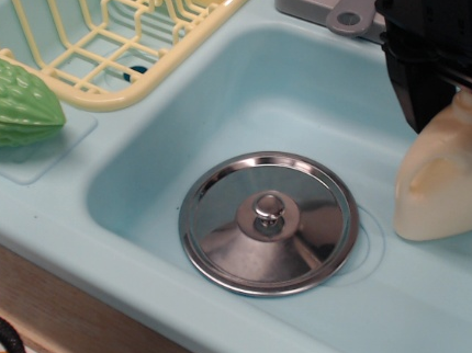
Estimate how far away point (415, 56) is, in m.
0.302
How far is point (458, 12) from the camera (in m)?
0.255
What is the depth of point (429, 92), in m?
0.322
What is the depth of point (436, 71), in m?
0.301
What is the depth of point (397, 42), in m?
0.305
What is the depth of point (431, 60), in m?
0.299
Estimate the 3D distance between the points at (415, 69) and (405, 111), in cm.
2.9
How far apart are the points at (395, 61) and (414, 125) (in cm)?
4.0
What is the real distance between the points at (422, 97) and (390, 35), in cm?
3.3
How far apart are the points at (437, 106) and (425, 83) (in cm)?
2.0
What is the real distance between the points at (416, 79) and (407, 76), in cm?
0.7
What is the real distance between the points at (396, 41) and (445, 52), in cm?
3.8
